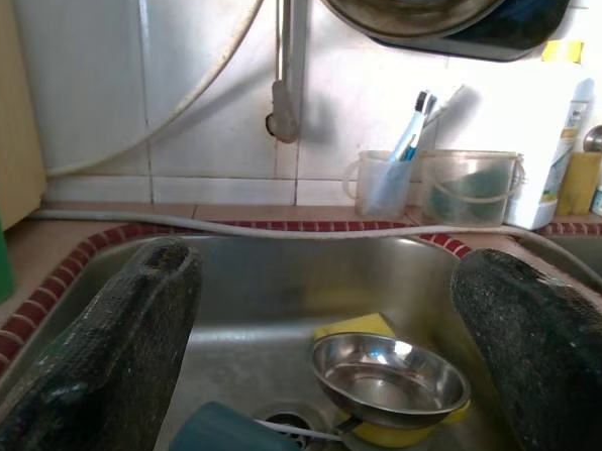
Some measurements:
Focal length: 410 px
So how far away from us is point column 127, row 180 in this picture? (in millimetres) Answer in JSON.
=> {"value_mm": 517}
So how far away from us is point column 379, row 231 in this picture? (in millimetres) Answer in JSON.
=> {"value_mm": 494}
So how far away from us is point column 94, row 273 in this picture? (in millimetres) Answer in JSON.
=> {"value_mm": 397}
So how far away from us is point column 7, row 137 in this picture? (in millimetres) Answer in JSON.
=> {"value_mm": 378}
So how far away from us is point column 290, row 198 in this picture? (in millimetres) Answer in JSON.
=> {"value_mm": 563}
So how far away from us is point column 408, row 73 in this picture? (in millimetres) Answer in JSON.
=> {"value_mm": 531}
